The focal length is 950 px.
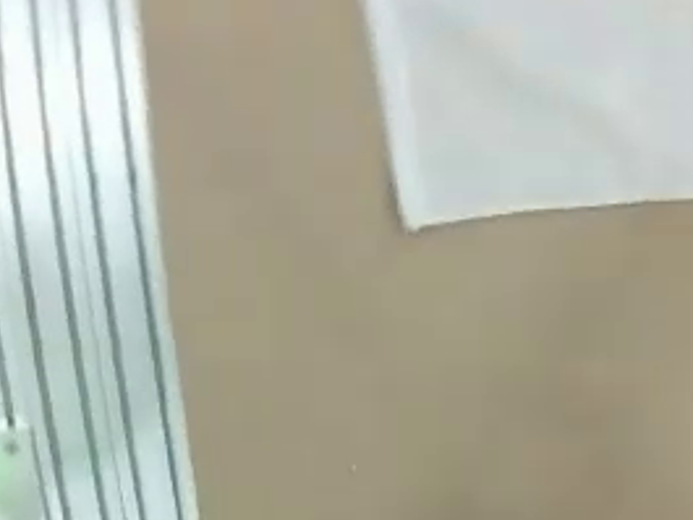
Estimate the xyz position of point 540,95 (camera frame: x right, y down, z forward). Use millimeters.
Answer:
(125, -110, 608)

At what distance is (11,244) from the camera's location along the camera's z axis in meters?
0.688

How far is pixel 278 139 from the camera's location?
581mm

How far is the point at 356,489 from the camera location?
23.55 inches

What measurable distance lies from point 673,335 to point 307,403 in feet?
0.849

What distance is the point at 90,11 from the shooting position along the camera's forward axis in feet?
2.272

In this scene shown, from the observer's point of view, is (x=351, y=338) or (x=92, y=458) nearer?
(x=351, y=338)

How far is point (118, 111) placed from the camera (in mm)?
700

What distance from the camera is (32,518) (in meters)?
0.687

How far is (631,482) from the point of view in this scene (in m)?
0.632

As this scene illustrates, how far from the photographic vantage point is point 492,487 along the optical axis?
0.613m

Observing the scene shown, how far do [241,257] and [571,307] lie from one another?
219 mm

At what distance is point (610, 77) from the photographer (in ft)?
2.022

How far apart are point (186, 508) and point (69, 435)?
0.358 ft

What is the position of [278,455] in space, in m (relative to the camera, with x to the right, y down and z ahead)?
(-0.043, 0.123, 0.589)

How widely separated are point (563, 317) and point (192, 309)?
0.242 metres

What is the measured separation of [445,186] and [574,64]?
12.2 cm

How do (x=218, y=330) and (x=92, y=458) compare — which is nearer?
(x=218, y=330)

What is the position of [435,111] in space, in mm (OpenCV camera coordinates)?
(56, -95, 597)

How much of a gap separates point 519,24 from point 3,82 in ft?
1.239
